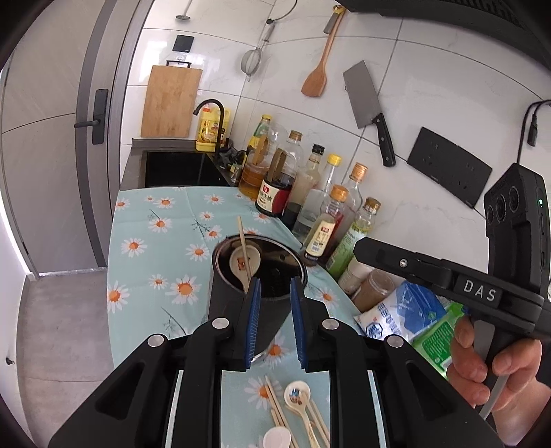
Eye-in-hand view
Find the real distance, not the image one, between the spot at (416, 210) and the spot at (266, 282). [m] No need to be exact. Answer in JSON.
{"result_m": 0.33}

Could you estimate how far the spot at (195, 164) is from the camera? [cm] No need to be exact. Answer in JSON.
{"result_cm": 99}

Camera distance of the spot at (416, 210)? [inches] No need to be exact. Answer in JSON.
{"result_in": 14}

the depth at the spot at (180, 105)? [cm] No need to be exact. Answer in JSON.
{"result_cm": 82}

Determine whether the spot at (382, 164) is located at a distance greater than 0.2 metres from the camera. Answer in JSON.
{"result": true}

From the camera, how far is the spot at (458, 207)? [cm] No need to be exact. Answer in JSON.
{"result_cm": 29}

